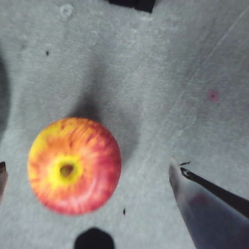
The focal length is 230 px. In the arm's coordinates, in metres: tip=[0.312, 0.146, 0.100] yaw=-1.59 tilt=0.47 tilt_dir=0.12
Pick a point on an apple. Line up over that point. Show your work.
Apple: pixel (74, 165)
Where the gripper would land: (92, 165)
Gap right in the picture ≈ -0.012 m
Gap up in the picture ≈ 0.000 m
Picture right, in the arm's axes = (cos(yaw), sin(yaw)) = (cos(-1.59), sin(-1.59)) = (-0.019, -1.000)
Picture up, in the arm's axes = (-sin(yaw), cos(yaw)) = (1.000, -0.019)
Move = gap right * picture right + gap up * picture up = -0.012 * (-0.019, -1.000) + 0.000 * (1.000, -0.019) = (0.000, 0.012) m
Goal = tip + move = (0.312, 0.146) + (0.000, 0.012) = (0.312, 0.158) m
Distance to move = sqrt(0.000^2 + 0.012^2) = 0.012 m
Lined up already (within 0.02 m)? 0.012 < 0.02, so yes
